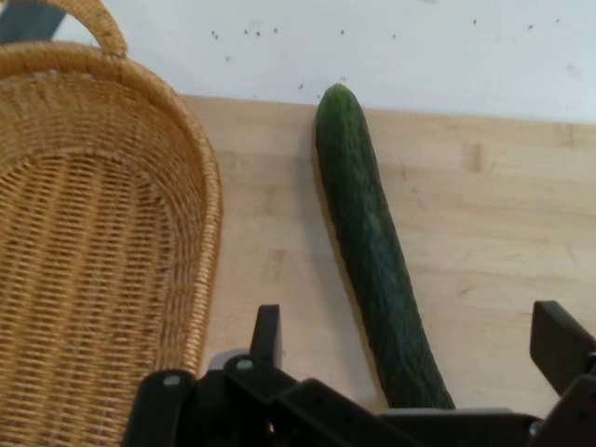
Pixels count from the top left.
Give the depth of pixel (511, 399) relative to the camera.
Estimated at 34.6 cm.

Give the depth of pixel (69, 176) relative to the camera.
Estimated at 41.6 cm.

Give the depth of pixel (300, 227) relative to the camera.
Estimated at 39.3 cm.

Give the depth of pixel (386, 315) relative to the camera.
Estimated at 33.6 cm.

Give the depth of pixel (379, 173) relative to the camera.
Estimated at 38.3 cm.

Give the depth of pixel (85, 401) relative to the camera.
Estimated at 35.4 cm.

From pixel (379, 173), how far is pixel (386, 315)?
10.0 cm

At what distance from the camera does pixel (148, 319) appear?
Depth: 37.2 cm.

